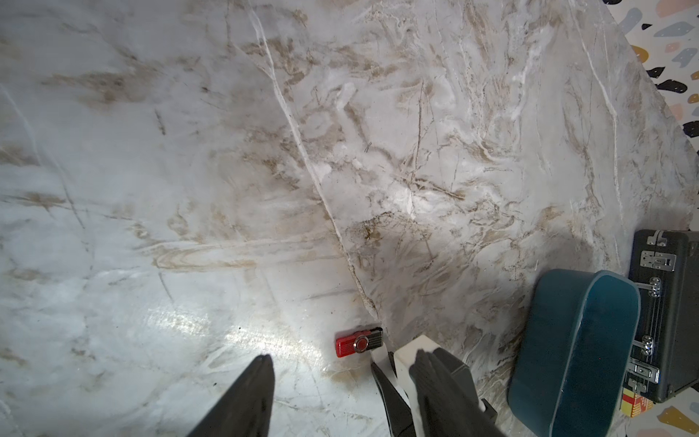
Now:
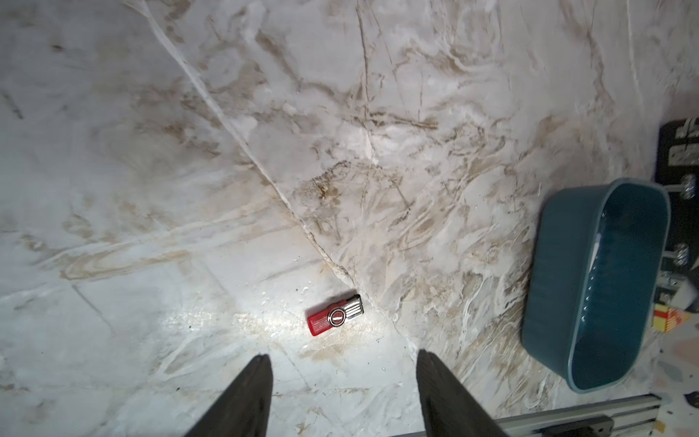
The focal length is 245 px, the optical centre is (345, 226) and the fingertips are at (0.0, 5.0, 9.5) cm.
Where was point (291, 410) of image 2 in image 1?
[303, 425]
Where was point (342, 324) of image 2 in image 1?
[362, 352]
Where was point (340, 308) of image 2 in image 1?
[364, 337]
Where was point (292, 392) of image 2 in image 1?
[308, 408]
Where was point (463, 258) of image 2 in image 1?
[468, 312]
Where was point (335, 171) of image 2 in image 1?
[381, 218]
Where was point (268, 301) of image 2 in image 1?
[306, 318]
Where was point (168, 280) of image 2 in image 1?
[233, 284]
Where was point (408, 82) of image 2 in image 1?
[447, 160]
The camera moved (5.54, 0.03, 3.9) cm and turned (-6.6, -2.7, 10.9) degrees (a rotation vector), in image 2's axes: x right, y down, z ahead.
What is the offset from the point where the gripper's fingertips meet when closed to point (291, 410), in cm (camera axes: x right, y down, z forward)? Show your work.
Match in image 1: (303, 425)
Lens distortion: small
With the camera's turn undone = (303, 425) rotated by (6.6, 2.7, -10.9) degrees = (350, 384)
Disparity in x = 350 - 291 = 59 px
Pixels from centre = 350 - 345 = 5 px
Depth = (focal length * move right - pixels from centre * move ahead) / disparity = (245 * 5.54 - 5 * 3.9) / 59 = (1357.3 - 19.5) / 59 = 1337.8 / 59 = 22.7 cm
Right of the camera ~ -5.0 cm
Down from the camera ~ 15.9 cm
From the fingertips = (right, down, depth) - fingertips = (-5.0, 15.9, 22.7) - (0.0, 5.0, 9.5) = (-5.0, 10.9, 13.2) cm
Between the fingers? no
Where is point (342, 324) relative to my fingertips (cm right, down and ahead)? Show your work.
Match in image 1: (362, 352)
Lens distortion: small
With the camera's turn undone = (362, 352) rotated by (6.6, 2.7, -10.9) degrees = (392, 313)
Disparity in x = 392 - 342 = 50 px
Pixels from centre = 392 - 345 = 47 px
Depth = (focal length * move right - pixels from centre * move ahead) / disparity = (245 * 5.54 - 47 * 3.9) / 50 = (1357.3 - 183.3) / 50 = 1174 / 50 = 23.5 cm
Right of the camera ~ -0.3 cm
Down from the camera ~ 8.9 cm
From the fingertips = (right, down, depth) - fingertips = (-0.3, 8.9, 23.5) - (0.0, 5.0, 9.5) = (-0.3, 3.9, 14.0) cm
Between the fingers? no
